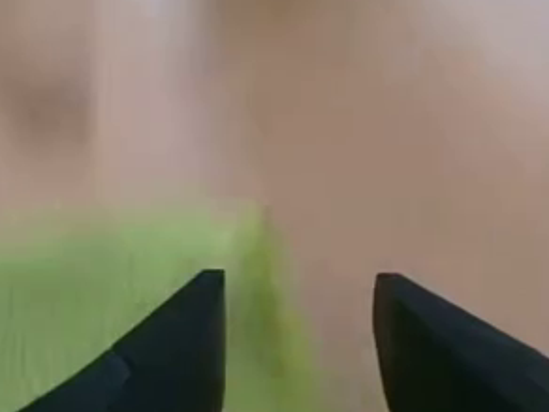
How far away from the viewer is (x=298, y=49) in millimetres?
239

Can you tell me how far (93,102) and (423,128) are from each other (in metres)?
0.113

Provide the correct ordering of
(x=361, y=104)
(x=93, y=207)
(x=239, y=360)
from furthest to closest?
(x=361, y=104), (x=93, y=207), (x=239, y=360)

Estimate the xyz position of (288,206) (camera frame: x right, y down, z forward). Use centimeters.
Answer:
(0.4, 0.0, 17.7)

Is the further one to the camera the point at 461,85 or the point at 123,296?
the point at 461,85

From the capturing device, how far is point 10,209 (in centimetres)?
16.7

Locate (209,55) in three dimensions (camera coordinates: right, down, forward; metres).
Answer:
(-0.025, -0.057, 0.231)

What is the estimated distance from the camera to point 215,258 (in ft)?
0.527

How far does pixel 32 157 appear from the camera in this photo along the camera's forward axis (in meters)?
0.183

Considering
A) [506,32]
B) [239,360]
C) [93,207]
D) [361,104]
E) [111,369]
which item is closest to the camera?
[111,369]

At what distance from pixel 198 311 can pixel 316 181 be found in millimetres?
103

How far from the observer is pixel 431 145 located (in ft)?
0.666

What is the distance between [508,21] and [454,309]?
0.213 meters

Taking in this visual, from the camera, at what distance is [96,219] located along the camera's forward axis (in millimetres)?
167

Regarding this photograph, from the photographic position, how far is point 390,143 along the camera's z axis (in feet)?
0.660

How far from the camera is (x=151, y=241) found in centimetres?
16.3

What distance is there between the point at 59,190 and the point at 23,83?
0.058 metres

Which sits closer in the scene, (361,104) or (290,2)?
(361,104)

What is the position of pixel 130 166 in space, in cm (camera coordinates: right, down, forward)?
(-4.4, -1.2, 18.4)

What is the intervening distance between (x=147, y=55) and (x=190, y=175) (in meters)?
0.069

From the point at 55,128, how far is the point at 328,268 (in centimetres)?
9.9

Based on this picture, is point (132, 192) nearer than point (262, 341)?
No

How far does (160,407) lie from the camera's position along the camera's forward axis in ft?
0.213
